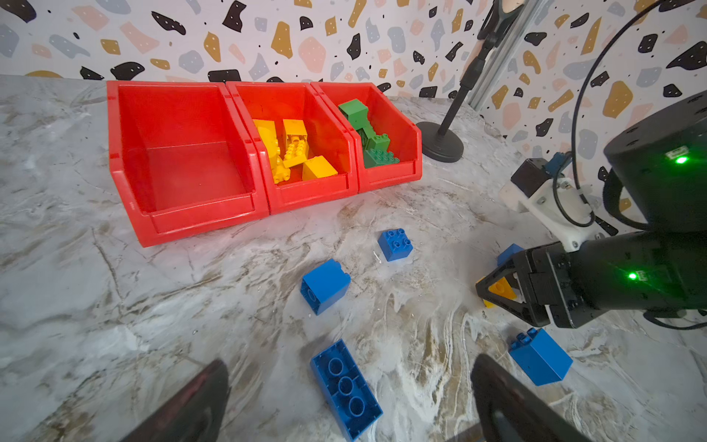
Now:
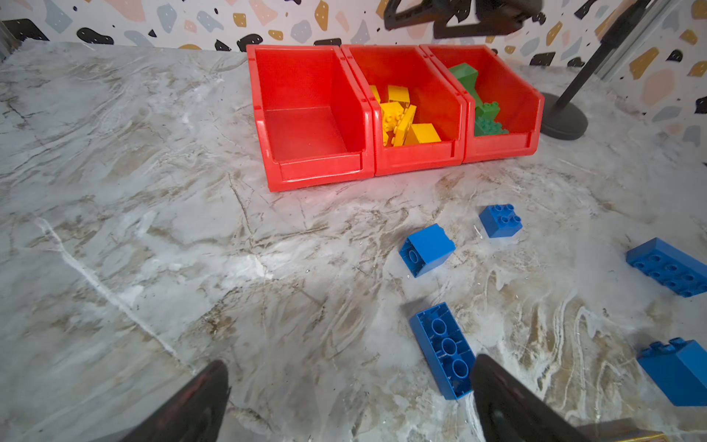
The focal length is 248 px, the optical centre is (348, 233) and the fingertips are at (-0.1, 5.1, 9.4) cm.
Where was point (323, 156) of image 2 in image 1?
[207, 201]
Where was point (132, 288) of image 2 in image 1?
out of view
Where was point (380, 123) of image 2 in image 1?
[268, 163]
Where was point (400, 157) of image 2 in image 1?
[294, 194]
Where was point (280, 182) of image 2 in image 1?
[154, 235]
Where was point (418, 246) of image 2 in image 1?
[313, 285]
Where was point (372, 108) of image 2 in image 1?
[257, 149]
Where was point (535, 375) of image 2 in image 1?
[430, 390]
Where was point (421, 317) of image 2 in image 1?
[317, 361]
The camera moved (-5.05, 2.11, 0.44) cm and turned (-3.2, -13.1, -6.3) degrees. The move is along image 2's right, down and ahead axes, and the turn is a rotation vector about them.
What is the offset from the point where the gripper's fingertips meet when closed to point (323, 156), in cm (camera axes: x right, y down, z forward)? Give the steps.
In image 1: (207, 201)
Lens distortion: small
Without the rotation = (207, 201) rotated by (3.2, 13.1, 6.3) degrees = (278, 179)
Parallax in x = 278 - 323 = -45 px
Pixels from centre = 278 - 348 = -70 px
Depth = (focal length * move right - pixels from centre * move ahead) / parallax = (248 * (-5.05) - (-70) * 0.44) / (-45) = (-1252.4 - (-30.8)) / (-45) = -1221.6 / (-45) = 27.1 cm
Right of the camera ≈ -2.8 cm
Down from the camera ≈ -7.8 cm
From the fingertips = (right, down, depth) - fingertips = (-2.8, -7.8, 27.1) - (-0.1, 5.1, 9.4) = (-2.7, -12.9, 17.7) cm
Between the fingers? no
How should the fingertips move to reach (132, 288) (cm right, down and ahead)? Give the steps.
In image 1: out of view, so can't triangulate
Depth by eye ≈ 22.1 cm
Right of the camera ≈ -19.3 cm
Down from the camera ≈ 4.5 cm
From the fingertips = (right, down, depth) - fingertips = (-19.3, 4.5, 22.1) - (-0.1, 5.1, 9.4) = (-19.2, -0.6, 12.7) cm
Between the fingers? no
